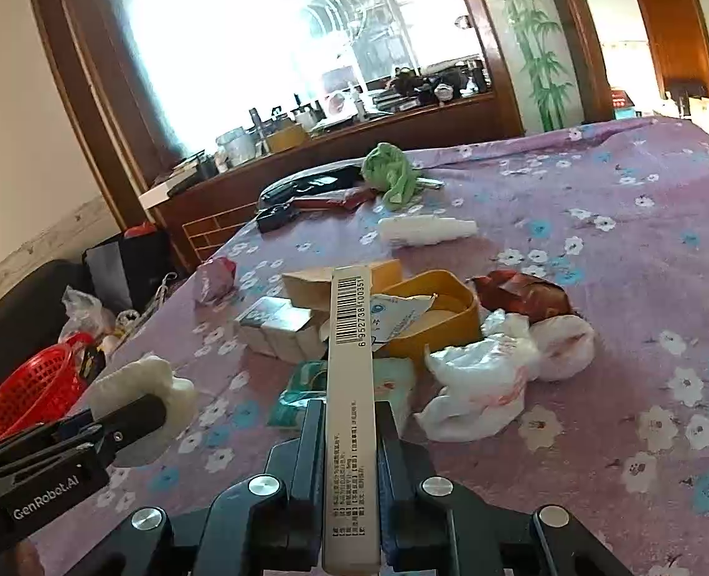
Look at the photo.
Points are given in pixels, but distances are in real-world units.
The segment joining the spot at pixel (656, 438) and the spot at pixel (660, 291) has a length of 127 millimetres.
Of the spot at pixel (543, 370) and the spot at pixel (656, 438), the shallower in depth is the spot at pixel (656, 438).
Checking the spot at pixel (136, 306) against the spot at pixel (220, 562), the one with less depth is the spot at pixel (220, 562).
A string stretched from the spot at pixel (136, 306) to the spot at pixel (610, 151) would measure 1383 millimetres.
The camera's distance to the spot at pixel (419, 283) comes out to 273 millimetres.
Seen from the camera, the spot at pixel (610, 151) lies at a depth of 461 millimetres.
